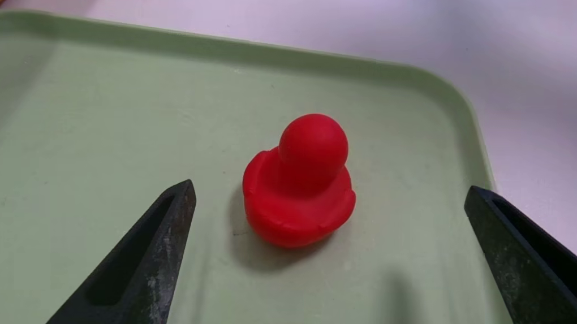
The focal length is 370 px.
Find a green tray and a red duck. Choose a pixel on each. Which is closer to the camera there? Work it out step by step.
Green tray: pixel (84, 142), depth ≈ 16.6 cm
Red duck: pixel (299, 198), depth ≈ 13.8 cm
Depths: 13.8 < 16.6
Answer: red duck
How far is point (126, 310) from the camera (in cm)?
7.3
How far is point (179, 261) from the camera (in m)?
0.105
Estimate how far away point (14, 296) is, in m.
0.129
